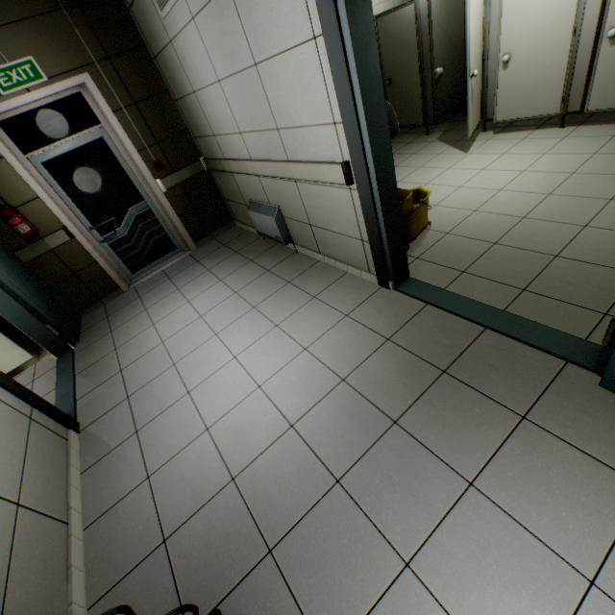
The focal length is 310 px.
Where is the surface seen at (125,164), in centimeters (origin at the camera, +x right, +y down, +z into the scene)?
(-262, -205, 443)

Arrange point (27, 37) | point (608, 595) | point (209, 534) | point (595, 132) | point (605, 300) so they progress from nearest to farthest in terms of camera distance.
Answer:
point (608, 595)
point (209, 534)
point (605, 300)
point (27, 37)
point (595, 132)

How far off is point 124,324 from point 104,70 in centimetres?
319

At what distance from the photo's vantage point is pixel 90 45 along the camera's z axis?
3695 millimetres

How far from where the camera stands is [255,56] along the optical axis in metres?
2.46

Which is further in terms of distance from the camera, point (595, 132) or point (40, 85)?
point (595, 132)

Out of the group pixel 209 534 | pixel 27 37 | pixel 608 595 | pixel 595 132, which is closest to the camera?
pixel 608 595

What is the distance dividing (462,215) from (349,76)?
2.20 meters

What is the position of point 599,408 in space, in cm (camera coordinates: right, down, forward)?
(157, 55, 166)

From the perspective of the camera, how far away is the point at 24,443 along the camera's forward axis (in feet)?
7.14

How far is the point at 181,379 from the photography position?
9.57 feet

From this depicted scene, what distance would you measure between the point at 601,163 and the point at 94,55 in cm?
599

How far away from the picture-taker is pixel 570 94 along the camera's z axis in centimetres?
400

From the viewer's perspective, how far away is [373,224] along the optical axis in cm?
252

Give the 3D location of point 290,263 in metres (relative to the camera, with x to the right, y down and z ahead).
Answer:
(-0.21, -0.55, 3.88)

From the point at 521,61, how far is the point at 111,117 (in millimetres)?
5480

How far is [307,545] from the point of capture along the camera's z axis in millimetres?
1619

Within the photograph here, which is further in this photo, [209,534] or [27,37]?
[27,37]

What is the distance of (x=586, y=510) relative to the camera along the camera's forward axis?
54.4 inches

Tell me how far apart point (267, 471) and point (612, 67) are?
5.66 metres

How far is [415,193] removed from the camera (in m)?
3.43

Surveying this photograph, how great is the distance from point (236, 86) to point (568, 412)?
3.62m

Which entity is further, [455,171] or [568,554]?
[455,171]
